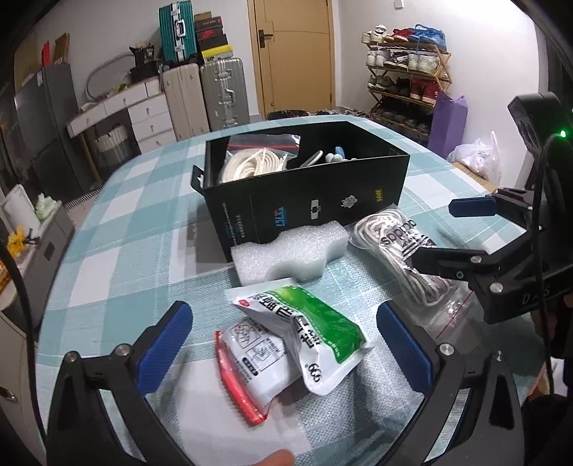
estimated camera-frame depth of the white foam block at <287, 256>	16 centimetres.
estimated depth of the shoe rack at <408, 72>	98 centimetres.
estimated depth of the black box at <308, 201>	17 centimetres.
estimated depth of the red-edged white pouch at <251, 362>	10 centimetres.
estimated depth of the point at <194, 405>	10 centimetres.
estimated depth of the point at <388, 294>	15 centimetres.
